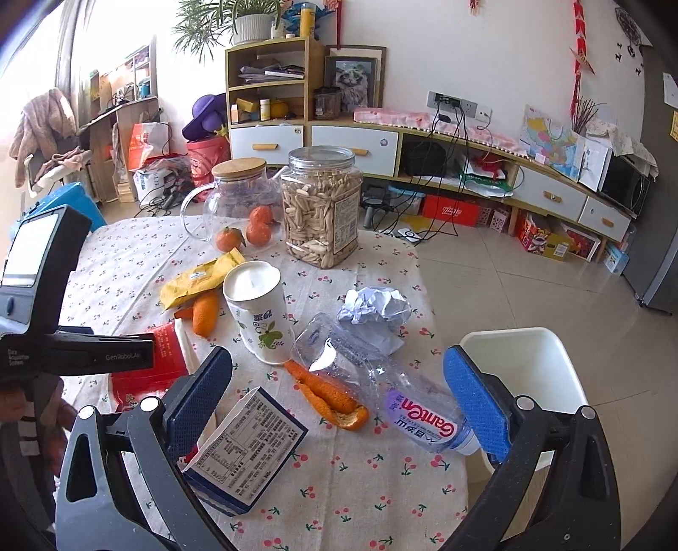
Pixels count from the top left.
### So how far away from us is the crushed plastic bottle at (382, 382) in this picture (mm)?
About 176 millimetres.

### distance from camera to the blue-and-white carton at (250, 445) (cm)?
It's 15.3 centimetres away.

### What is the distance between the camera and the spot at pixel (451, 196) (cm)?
111.0 centimetres.

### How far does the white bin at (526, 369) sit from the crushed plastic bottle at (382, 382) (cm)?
Roughly 39.0 centimetres in a straight line.

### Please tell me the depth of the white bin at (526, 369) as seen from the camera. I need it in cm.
37.7 centimetres from the camera.

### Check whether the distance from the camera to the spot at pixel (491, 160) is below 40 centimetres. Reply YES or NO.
NO.

